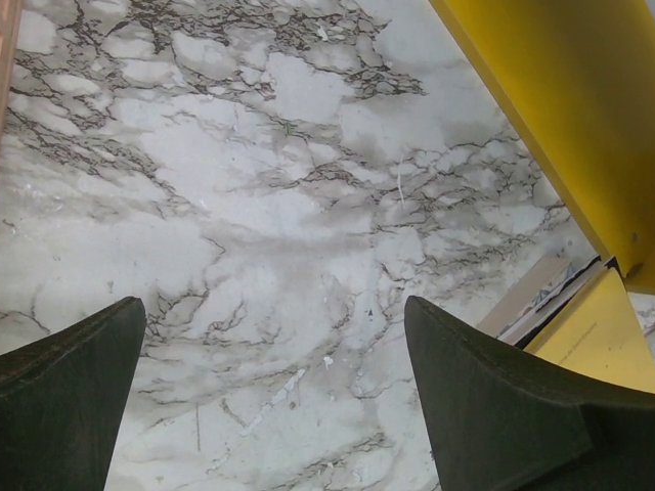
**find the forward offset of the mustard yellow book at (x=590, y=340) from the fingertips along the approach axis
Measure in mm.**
It's 82 millimeters.

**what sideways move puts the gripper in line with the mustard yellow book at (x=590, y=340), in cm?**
About 23.6 centimeters to the right, I think.

